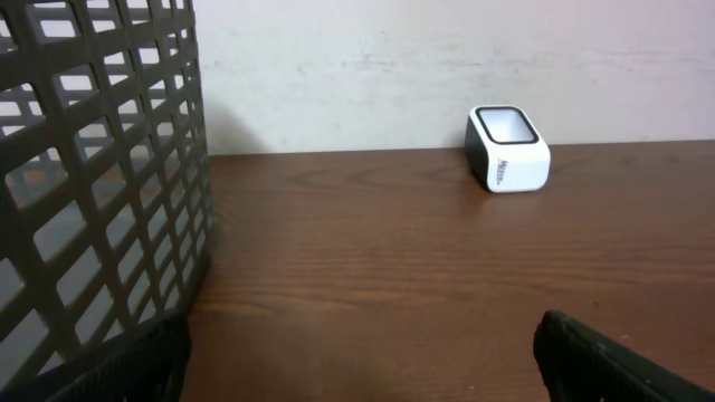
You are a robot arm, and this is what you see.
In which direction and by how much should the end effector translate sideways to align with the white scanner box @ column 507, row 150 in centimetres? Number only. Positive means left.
-19
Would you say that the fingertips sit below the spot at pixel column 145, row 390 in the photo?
no
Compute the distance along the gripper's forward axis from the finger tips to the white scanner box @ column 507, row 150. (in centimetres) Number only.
39
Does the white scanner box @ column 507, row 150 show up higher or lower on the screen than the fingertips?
higher
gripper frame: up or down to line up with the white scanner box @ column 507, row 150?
down
